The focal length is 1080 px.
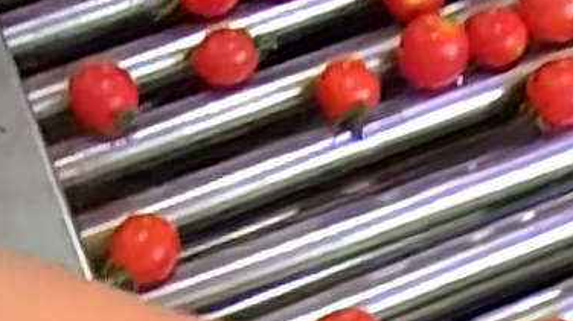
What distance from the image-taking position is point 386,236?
43.6cm

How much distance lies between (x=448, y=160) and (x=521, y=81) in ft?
0.153

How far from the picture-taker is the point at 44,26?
0.468m

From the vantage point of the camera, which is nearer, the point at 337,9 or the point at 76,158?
the point at 76,158

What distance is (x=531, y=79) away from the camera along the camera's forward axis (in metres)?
0.451

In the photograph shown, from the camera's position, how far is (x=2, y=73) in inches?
15.86

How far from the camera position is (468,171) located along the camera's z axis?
442mm

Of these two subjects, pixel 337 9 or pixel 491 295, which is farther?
pixel 337 9

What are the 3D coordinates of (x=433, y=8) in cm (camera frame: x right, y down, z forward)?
(6.2, -6.4, 46.2)

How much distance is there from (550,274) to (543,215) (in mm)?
24

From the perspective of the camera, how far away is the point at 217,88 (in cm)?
44.8

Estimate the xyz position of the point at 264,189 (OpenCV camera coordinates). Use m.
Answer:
(-0.009, 0.012, 0.443)

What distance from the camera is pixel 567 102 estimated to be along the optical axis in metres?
0.443

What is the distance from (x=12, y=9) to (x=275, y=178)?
13.3 cm

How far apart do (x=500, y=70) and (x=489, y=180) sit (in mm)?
47

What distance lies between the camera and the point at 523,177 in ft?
1.458

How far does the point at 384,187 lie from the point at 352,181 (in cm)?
1.3

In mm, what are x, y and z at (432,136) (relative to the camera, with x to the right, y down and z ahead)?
(60, -10, 454)

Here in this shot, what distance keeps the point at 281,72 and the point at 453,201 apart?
0.089 m

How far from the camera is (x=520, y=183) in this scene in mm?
443
